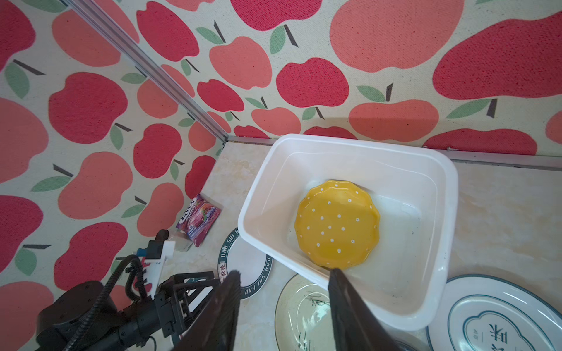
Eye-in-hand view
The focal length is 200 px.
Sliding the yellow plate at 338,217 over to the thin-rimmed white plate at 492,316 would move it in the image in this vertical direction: down.
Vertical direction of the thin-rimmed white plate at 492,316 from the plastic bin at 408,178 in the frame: down
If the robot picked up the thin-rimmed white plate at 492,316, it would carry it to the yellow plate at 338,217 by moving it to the left in the frame.
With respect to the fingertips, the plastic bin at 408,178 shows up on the right side of the frame.
